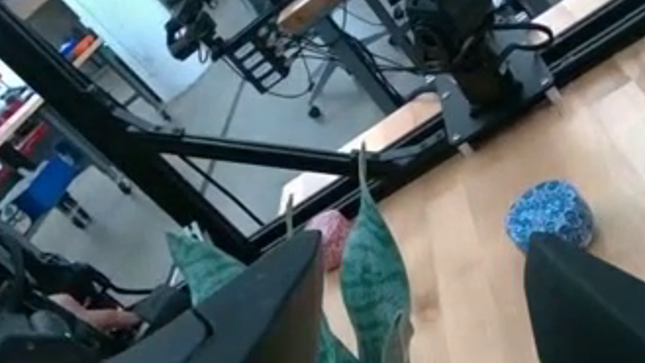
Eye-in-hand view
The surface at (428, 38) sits 62.6 cm from the camera.
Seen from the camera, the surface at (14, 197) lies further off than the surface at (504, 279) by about 405.9 cm.
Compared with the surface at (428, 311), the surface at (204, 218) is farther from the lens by 21.9 cm.
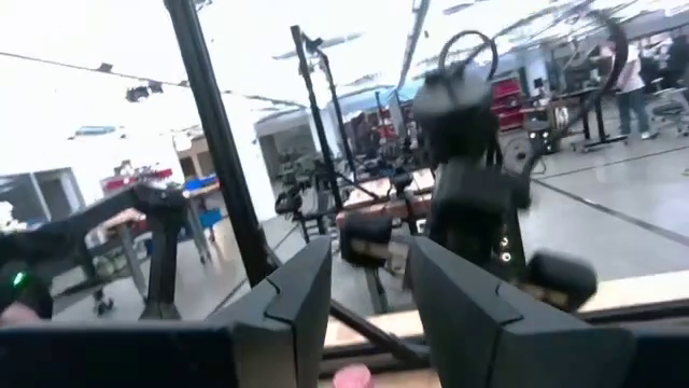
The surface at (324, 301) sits 8.9 cm from the camera.
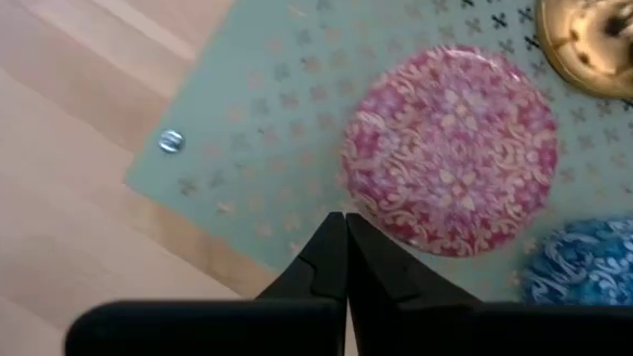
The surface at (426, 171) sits 11.6 cm from the camera.
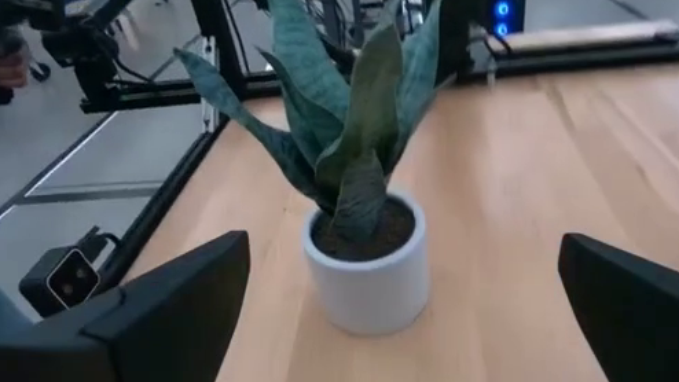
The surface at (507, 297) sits 35.1 cm from the camera.
